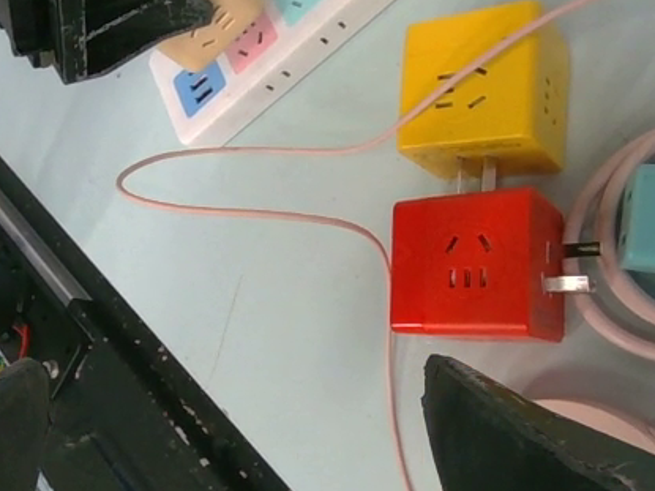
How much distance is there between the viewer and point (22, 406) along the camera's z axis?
0.397ft

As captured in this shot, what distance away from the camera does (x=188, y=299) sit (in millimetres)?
442

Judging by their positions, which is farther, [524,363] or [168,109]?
[168,109]

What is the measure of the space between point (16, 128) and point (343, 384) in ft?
1.295

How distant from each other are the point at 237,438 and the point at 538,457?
34.4cm

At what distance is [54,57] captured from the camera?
29.5 cm

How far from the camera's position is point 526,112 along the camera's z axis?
28.7cm

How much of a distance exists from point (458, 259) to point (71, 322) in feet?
1.040

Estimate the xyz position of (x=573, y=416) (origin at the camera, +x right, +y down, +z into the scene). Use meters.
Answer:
(0.099, 0.070, 0.286)

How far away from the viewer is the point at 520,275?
0.275 meters

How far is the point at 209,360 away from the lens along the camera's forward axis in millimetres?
423

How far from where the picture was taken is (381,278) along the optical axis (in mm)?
372

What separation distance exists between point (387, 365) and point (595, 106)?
0.157m

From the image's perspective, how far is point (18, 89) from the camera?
23.08 inches

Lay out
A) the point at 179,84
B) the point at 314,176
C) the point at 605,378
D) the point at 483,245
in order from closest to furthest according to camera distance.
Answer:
the point at 483,245, the point at 605,378, the point at 314,176, the point at 179,84

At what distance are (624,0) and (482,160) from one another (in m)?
0.100

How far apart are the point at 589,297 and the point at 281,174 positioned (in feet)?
0.622

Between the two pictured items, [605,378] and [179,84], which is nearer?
[605,378]

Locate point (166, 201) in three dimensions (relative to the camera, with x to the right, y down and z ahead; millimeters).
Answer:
(-113, -31, 466)

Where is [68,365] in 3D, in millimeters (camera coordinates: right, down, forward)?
(-192, 88, 478)

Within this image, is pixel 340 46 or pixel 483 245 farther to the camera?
pixel 340 46

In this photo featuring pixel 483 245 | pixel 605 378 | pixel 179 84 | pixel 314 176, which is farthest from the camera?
pixel 179 84

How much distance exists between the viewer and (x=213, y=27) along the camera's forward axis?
353mm
